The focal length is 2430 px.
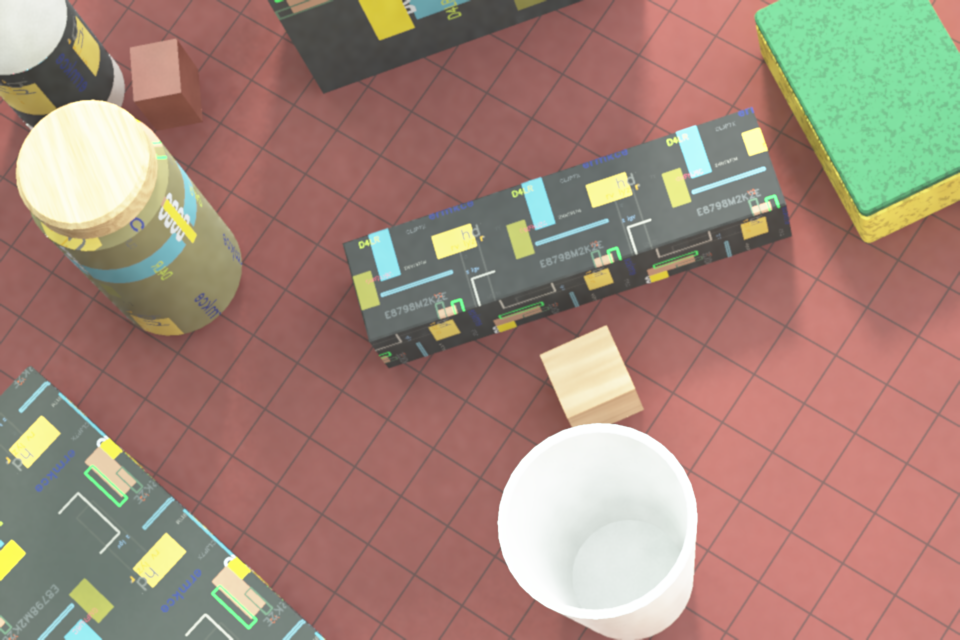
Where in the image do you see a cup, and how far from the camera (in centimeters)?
(602, 530), 102.0 centimeters

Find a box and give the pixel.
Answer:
[568, 239]

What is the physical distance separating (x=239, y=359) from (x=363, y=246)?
3.27 inches

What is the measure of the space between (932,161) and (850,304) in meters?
0.071

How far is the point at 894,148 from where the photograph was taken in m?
1.015

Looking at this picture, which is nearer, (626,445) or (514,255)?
(626,445)

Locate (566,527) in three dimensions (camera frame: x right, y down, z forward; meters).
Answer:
(0.035, 0.085, 0.997)

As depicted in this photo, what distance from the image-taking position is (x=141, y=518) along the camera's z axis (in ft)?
3.380

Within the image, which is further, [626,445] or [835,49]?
[835,49]

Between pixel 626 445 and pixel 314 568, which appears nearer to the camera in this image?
pixel 626 445

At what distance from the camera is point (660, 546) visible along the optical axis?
1013 millimetres

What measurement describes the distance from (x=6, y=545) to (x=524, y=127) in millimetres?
292

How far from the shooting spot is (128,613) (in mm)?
1018

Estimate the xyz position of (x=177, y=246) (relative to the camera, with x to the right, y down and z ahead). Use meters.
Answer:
(-0.126, -0.031, 1.013)

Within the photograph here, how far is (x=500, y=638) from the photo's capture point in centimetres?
101.7

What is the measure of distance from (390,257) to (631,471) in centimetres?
15.0

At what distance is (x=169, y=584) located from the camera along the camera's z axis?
1.018m

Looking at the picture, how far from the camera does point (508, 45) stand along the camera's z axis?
3.627 feet

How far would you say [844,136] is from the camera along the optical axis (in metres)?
1.021
